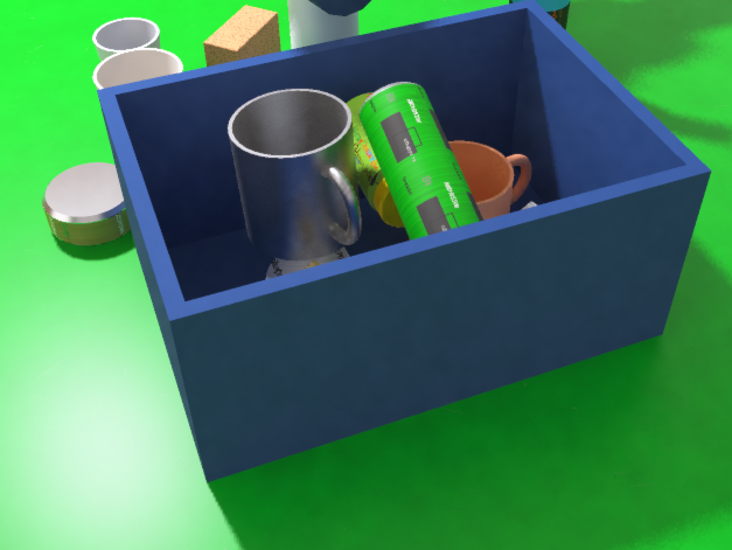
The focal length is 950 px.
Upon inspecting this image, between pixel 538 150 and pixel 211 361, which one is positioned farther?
pixel 538 150

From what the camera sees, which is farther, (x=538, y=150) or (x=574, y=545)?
(x=538, y=150)

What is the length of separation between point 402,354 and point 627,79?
20.86 inches

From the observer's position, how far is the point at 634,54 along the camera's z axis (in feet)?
3.529

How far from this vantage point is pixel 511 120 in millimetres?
900

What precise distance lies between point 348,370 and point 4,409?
27.7 centimetres

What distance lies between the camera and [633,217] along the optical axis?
25.90 inches

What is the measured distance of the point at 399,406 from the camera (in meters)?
0.707

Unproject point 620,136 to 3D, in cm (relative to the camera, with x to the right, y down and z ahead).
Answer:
(19.7, -10.7, 73.1)

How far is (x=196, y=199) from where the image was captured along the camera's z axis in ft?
2.711

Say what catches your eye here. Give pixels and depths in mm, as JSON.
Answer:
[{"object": "mug", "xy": [297, 185], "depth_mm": 685}, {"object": "can", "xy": [417, 160], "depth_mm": 664}]

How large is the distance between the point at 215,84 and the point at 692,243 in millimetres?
442

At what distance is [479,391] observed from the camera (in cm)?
73.2

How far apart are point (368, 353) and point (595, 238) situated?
0.579ft

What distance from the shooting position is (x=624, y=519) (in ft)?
2.153

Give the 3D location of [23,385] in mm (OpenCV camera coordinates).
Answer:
(-266, 86, 747)

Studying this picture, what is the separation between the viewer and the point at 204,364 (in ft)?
1.964
